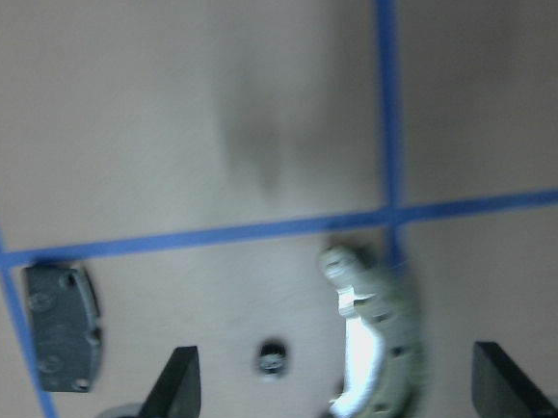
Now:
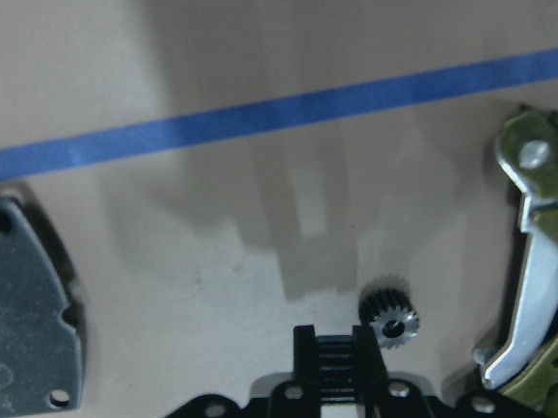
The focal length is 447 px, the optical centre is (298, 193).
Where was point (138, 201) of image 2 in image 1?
[135, 277]
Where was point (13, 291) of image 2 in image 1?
[68, 317]
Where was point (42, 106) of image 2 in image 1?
[95, 228]
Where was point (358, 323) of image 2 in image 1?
[257, 364]
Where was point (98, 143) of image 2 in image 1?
[118, 247]
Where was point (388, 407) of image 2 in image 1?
on the gripper
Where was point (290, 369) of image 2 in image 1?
[216, 389]
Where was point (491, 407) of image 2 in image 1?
on the gripper
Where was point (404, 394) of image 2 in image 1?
on the gripper
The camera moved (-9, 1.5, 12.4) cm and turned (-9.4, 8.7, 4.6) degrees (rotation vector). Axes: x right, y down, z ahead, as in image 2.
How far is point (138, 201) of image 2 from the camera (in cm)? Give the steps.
In image 1: (135, 277)
Lens distortion: small
With the camera's turn undone = (135, 277) rotated by (9.4, -8.7, -4.6) degrees = (62, 222)
Shift in x = 62 - 138 = -76 px
Pixels from centre = 62 - 298 = -236 px
Depth = (focal length * move right - pixels from centre * move ahead) / shift = (447 * (-9) - (-236) * 12.4) / (-76) = (-4023 - (-2926.4)) / (-76) = -1096.6 / (-76) = 14.4 cm
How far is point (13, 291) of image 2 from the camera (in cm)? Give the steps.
In image 1: (68, 317)
Lens distortion: small
With the camera's turn undone = (68, 317) rotated by (9.4, -8.7, -4.6) degrees = (-6, 270)
Shift in y = 270 - 291 = -21 px
Pixels from centre = 270 - 193 = 77 px
Depth = (focal length * move down - pixels from centre * move ahead) / shift = (447 * 1.5 - 77 * 12.4) / (-21) = (670.5 - 954.8) / (-21) = -284.3 / (-21) = 13.5 cm
